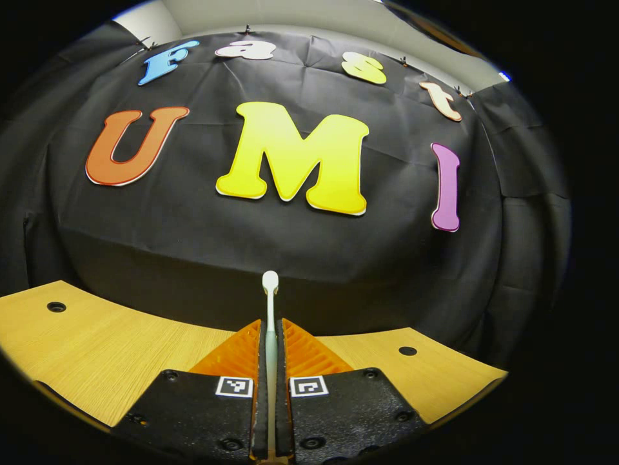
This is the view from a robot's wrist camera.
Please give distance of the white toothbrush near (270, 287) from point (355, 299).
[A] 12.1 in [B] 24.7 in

A

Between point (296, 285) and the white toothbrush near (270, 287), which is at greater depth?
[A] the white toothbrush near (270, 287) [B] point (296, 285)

B

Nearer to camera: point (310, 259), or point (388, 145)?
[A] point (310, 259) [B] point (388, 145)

A

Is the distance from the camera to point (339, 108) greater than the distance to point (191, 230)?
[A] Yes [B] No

A

